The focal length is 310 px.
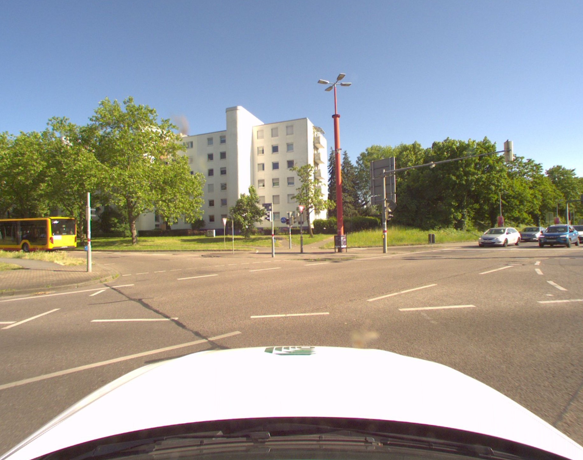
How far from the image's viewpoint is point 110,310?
668cm

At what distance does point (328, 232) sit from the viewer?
143 feet

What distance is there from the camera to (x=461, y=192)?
37.7 metres

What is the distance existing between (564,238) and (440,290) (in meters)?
19.0

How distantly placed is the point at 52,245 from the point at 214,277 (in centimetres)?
2379

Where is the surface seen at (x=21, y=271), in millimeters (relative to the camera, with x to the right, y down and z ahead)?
(-12255, 1875, 13757)

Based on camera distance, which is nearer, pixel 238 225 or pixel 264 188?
pixel 238 225

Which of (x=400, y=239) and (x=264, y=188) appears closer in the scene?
(x=400, y=239)

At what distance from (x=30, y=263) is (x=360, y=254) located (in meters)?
19.3

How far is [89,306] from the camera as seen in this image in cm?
724

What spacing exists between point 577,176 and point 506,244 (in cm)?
7509

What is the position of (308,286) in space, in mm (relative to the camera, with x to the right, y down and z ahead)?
(478, 1597, 8873)

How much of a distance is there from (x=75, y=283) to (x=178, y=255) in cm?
1335

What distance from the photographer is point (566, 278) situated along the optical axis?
8.85 m

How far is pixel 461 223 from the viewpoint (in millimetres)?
42610

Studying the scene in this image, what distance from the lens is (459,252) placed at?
742 inches

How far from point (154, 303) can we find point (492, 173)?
40902 mm

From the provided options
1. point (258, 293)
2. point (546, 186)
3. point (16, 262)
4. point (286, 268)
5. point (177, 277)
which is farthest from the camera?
point (546, 186)

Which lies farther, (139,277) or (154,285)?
(139,277)

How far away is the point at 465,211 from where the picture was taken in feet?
138

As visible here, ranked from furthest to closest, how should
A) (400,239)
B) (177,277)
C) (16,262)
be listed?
1. (400,239)
2. (16,262)
3. (177,277)

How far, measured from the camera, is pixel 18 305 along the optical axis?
7.56m

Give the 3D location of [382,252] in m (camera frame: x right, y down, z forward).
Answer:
(6.24, 1.56, 21.33)
